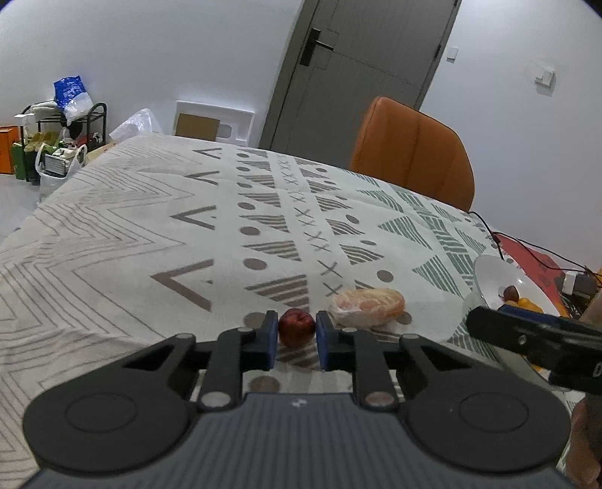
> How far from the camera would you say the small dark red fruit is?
Approximately 140 millimeters
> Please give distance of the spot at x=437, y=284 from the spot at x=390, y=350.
Approximately 215 millimeters
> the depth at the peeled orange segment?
Approximately 195 millimeters
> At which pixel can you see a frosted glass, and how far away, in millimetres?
No frosted glass in this image
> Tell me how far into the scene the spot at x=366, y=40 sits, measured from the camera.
Approximately 1205 millimeters
